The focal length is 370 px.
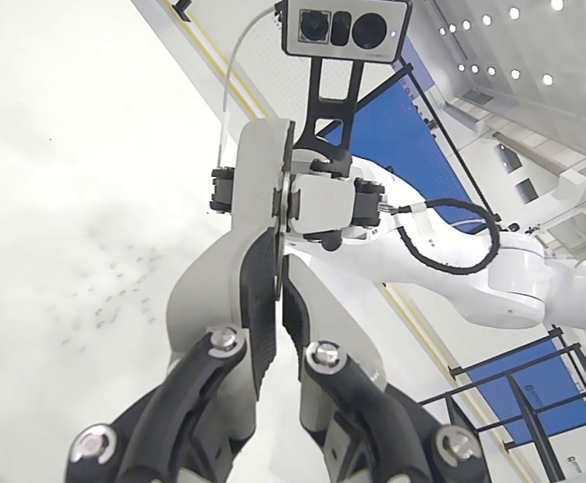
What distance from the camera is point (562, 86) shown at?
5781mm

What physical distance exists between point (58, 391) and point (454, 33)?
812.0 cm

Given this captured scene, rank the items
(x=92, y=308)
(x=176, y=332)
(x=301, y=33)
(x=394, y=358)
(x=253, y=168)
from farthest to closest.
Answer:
1. (x=394, y=358)
2. (x=92, y=308)
3. (x=301, y=33)
4. (x=253, y=168)
5. (x=176, y=332)

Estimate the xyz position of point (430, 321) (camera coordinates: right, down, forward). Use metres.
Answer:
(1.571, 0.912, 4.187)

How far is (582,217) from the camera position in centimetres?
557.5

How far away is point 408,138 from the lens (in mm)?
3234

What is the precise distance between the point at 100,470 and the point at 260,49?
345.4 cm

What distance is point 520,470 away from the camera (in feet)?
15.058

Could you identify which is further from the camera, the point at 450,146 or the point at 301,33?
the point at 450,146

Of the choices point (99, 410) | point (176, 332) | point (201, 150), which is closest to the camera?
point (176, 332)

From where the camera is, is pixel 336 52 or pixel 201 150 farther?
pixel 201 150

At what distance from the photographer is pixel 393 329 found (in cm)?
352.1

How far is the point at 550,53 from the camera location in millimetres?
5601

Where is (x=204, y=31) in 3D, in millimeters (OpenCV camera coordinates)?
(-735, -1738, 3096)

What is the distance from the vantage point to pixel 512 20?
5.893 m

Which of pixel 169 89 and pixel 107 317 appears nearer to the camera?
pixel 107 317

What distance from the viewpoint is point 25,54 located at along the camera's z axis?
34.3 centimetres

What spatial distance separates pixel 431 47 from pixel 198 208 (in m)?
7.752

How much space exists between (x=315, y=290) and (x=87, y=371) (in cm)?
21.4

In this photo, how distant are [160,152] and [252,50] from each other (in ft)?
9.980

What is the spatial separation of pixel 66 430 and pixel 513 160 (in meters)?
7.363

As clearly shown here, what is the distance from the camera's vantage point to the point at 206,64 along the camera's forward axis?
3.011 m

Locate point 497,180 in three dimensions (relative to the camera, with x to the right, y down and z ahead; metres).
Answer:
(3.489, -1.032, 6.373)
